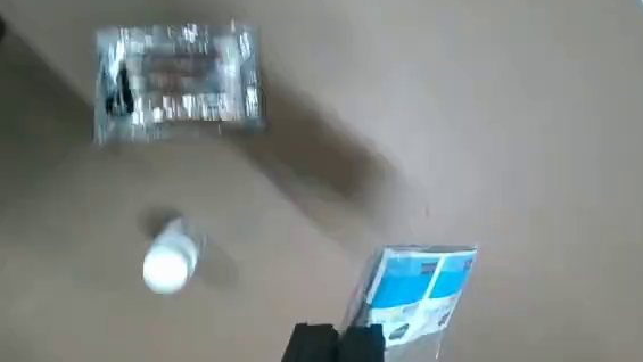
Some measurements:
* **physical length of the foil packet seen at (178, 82):** 4.4 inches
* **width of the foil packet seen at (178, 82) in scene:** 2.5 inches
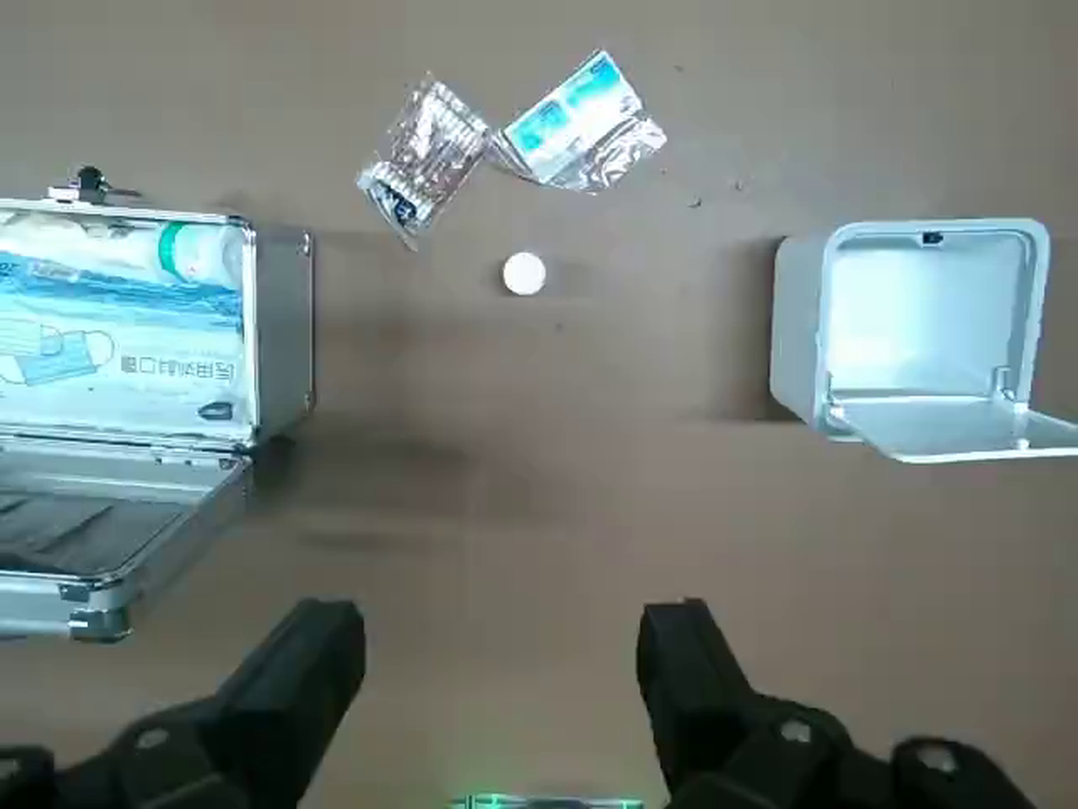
* **width of the small white medicine bottle seen at (524, 275) in scene:** 1.4 inches
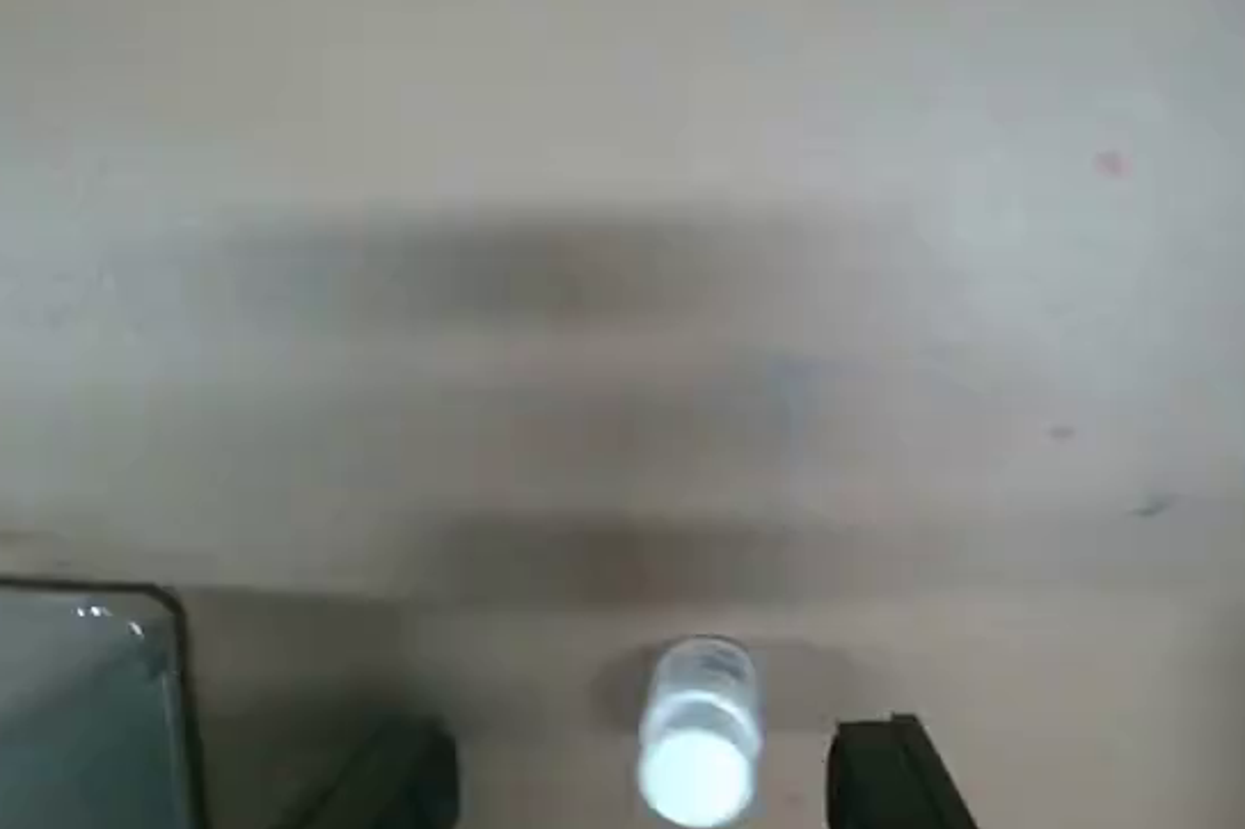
* **width of the bottle seen at (699, 736) in scene:** 1.4 inches
